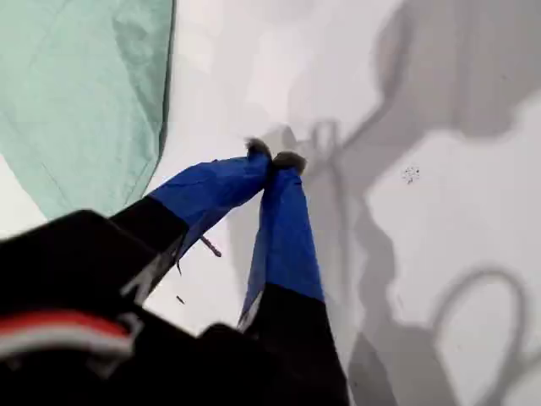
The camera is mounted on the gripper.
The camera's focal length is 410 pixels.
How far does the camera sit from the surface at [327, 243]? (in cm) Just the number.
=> 19.9
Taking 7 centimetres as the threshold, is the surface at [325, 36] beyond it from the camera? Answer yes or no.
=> yes
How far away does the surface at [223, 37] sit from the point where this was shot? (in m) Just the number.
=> 0.210
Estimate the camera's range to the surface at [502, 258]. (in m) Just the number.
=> 0.163
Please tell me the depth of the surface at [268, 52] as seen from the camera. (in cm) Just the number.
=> 19.7
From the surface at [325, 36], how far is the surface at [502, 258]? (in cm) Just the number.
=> 11.6
